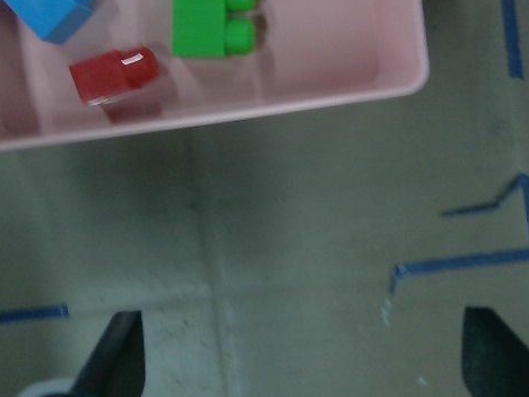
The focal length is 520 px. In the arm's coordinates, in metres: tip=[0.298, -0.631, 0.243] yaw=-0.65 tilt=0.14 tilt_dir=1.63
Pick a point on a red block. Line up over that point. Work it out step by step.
Red block: pixel (114, 72)
Where the gripper would land: (307, 211)
Error right in the picture ≈ -0.138 m
Error up in the picture ≈ 0.107 m
Picture right, in the arm's axes = (cos(yaw), sin(yaw)) = (cos(-0.65), sin(-0.65)) = (0.796, -0.605)
Picture up, in the arm's axes = (-sin(yaw), cos(yaw)) = (0.605, 0.796)
Move = error right × picture right + error up × picture up = -0.138 × (0.796, -0.605) + 0.107 × (0.605, 0.796) = (-0.045, 0.169) m
Target = tip + move = (0.298, -0.631) + (-0.045, 0.169) = (0.253, -0.462) m
Distance to move = √((-0.045)² + 0.169²) = 0.175 m
Lined up before the move (within 0.02 m)? 0.175 ≥ 0.02, so no
